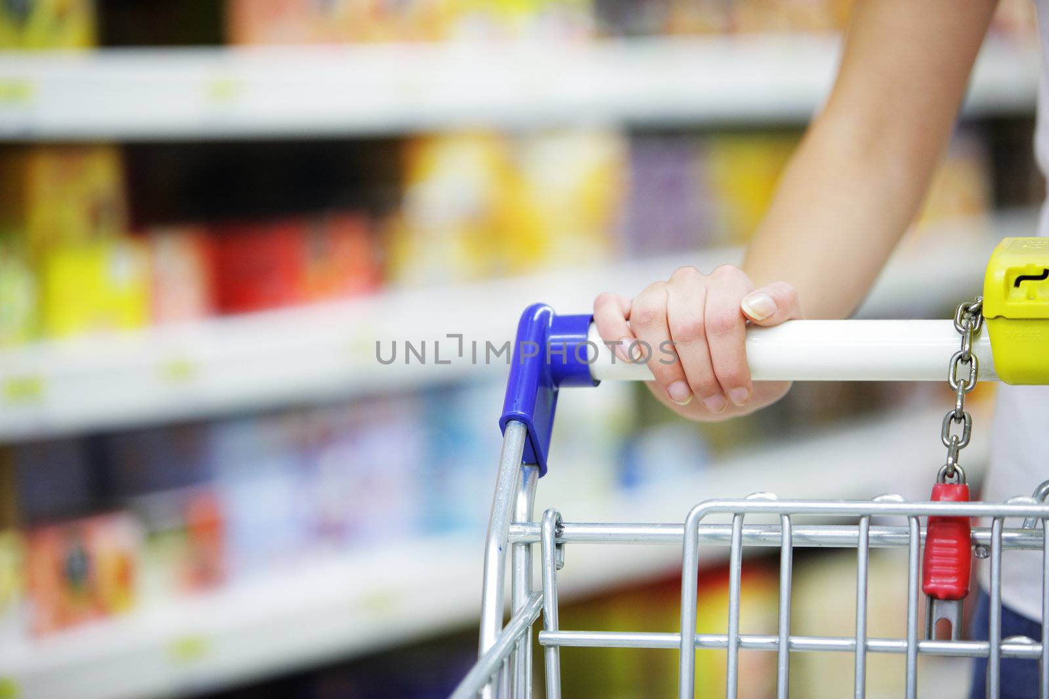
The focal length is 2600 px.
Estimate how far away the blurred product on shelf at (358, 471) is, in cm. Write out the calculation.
Edges: (368, 400), (367, 543)
Physical size ≈ 12.9 cm
Apparent size = √((368 - 367)² + (543 - 400)²) = 143 px
Depth = focal length × physical size / apparent size = 2600 × 12.9 / 143 = 234.5 cm
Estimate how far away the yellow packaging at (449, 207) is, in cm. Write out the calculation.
Edges: (450, 131), (450, 283)
Physical size ≈ 13.9 cm
Apparent size = 283 - 131 = 152 px
Depth = focal length × physical size / apparent size = 2600 × 13.9 / 152 = 237.8 cm
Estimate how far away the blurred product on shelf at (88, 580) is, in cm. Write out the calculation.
Edges: (83, 518), (83, 623)
Physical size ≈ 8.1 cm
Apparent size = 623 - 518 = 105 px
Depth = focal length × physical size / apparent size = 2600 × 8.1 / 105 = 200.6 cm
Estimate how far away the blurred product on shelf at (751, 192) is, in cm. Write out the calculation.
Edges: (781, 131), (730, 242)
Physical size ≈ 13.7 cm
Apparent size = √((781 - 730)² + (242 - 131)²) = 122 px
Depth = focal length × physical size / apparent size = 2600 × 13.7 / 122 = 292.0 cm
